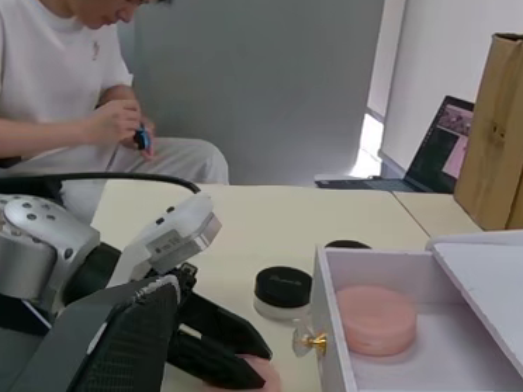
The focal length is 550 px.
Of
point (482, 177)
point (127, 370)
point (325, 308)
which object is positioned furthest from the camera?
point (482, 177)

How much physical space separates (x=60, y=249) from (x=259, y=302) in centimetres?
18.0

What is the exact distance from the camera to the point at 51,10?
3.667 ft

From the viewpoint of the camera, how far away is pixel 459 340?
332 mm

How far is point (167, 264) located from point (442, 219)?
480 mm

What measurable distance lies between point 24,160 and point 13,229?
86.3cm

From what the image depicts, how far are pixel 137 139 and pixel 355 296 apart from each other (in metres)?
0.971

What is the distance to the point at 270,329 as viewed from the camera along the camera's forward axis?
1.505 ft

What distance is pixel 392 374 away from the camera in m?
0.300

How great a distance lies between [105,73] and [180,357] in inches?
42.11

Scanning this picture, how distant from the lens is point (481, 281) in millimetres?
315

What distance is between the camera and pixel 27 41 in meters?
1.105

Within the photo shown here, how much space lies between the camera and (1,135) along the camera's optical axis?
1080 millimetres

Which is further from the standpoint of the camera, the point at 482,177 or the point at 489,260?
the point at 482,177

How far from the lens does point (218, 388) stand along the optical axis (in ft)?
1.202

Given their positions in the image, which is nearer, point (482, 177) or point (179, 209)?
point (179, 209)

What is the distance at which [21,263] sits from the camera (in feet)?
1.171

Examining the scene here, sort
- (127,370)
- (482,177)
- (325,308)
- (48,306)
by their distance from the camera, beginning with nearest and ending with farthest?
(127,370) → (325,308) → (48,306) → (482,177)

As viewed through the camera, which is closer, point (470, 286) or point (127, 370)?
point (127, 370)

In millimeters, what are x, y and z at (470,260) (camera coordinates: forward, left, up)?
(340, -134, -41)

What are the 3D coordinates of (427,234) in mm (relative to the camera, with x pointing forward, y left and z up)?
(673, -209, -46)

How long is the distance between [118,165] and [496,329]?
115.5 cm

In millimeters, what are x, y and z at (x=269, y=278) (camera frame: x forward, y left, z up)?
(484, -9, -72)
